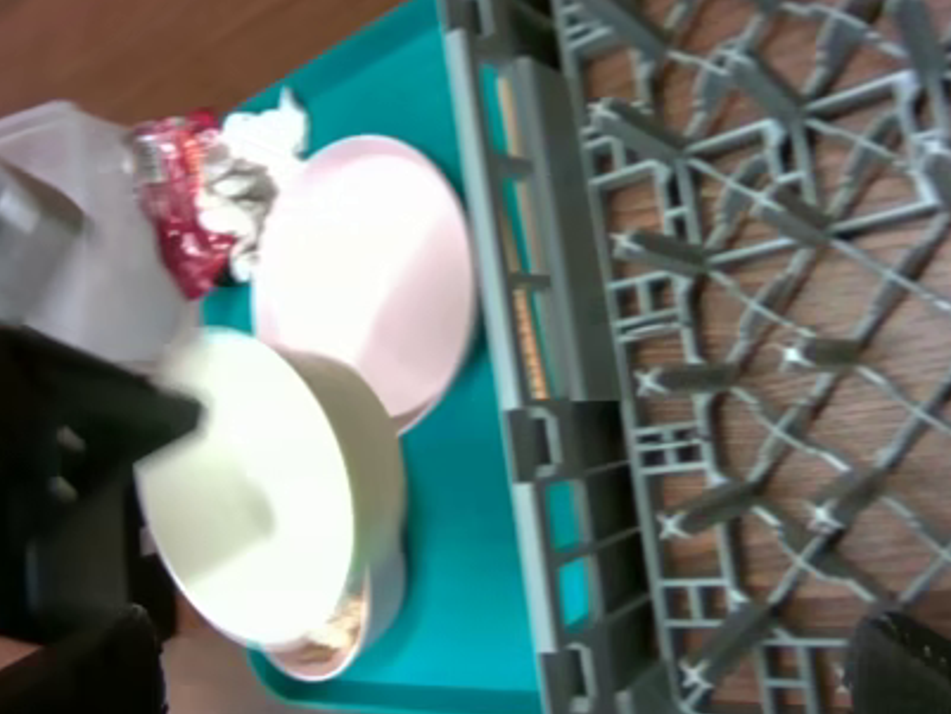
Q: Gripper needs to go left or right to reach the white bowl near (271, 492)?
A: left
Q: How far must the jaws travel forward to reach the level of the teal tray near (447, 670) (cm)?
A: 26.5
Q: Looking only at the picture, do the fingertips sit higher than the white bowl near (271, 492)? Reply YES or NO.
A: NO.
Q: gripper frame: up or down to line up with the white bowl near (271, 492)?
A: down
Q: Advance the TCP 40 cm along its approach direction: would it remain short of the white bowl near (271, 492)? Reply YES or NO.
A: NO.
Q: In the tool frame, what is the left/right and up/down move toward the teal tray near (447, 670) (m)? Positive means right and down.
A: [-0.036, 0.277]
